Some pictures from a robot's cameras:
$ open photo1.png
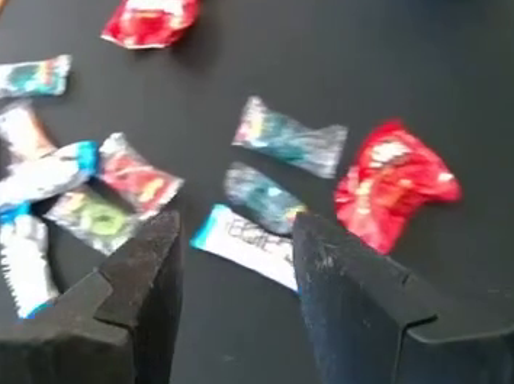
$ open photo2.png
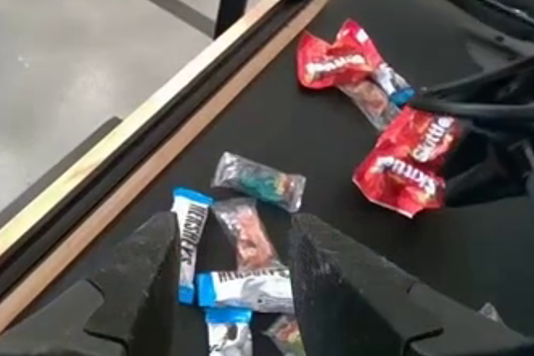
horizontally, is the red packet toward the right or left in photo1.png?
Left

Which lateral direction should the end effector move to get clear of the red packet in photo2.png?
Left

